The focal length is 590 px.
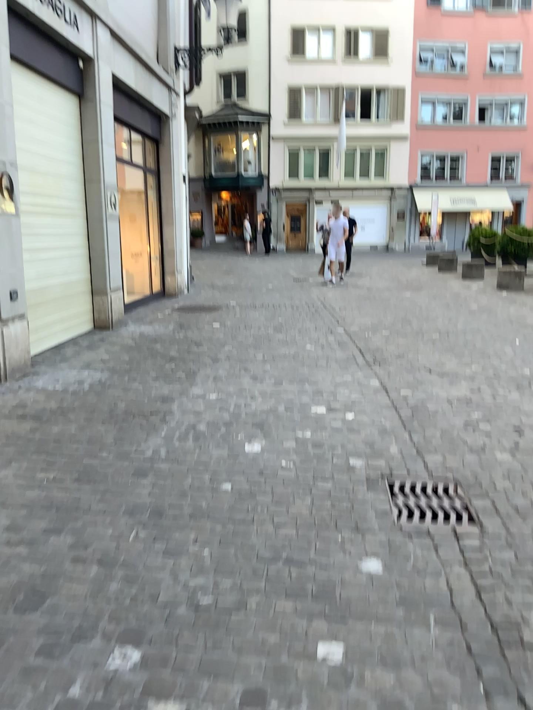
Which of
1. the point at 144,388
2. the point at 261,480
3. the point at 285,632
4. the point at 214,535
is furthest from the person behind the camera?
the point at 144,388

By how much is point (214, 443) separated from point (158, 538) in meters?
1.15

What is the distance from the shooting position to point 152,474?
10.3ft

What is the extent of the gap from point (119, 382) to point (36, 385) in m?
0.65

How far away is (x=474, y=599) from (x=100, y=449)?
86.8 inches

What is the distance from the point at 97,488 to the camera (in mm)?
2959

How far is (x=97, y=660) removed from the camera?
1773 mm

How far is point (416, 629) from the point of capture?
196 centimetres

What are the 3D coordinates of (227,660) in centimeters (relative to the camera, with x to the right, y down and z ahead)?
(-11, 95, 179)

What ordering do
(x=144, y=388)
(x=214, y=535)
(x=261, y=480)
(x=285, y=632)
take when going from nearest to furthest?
1. (x=285, y=632)
2. (x=214, y=535)
3. (x=261, y=480)
4. (x=144, y=388)

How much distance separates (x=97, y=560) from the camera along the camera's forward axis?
7.64 feet

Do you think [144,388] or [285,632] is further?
[144,388]

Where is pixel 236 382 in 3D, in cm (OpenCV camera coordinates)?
(-24, 30, 490)

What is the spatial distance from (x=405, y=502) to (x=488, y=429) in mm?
1284

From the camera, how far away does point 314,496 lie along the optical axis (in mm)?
2971

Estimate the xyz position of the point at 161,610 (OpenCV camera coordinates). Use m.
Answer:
(-0.36, 0.90, 2.02)

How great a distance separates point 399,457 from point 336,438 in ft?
1.50

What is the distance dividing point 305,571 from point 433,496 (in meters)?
1.00

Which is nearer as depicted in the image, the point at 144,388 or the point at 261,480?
the point at 261,480

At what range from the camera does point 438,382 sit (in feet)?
16.3

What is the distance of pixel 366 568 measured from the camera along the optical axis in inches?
91.3

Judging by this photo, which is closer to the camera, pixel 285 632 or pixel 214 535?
pixel 285 632

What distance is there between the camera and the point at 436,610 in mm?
2064
